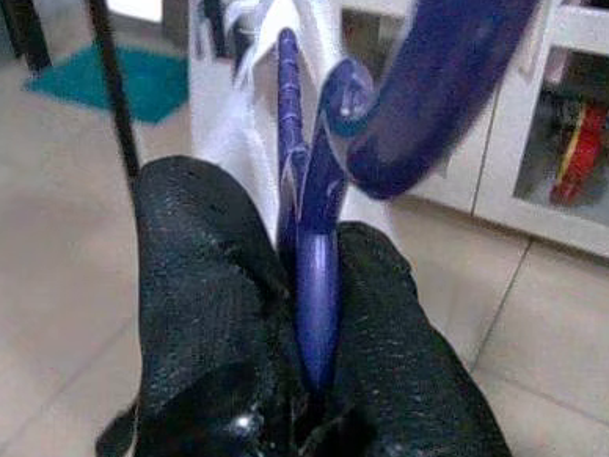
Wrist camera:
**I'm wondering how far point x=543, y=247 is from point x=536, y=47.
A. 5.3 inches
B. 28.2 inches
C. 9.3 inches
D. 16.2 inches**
D

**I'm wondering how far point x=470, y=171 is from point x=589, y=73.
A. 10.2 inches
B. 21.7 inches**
A

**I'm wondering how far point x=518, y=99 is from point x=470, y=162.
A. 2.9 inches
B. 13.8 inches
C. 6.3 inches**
C

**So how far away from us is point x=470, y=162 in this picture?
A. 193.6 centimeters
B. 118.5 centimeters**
B

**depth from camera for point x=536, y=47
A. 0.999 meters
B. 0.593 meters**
A

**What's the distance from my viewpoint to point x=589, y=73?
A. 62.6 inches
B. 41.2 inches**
B

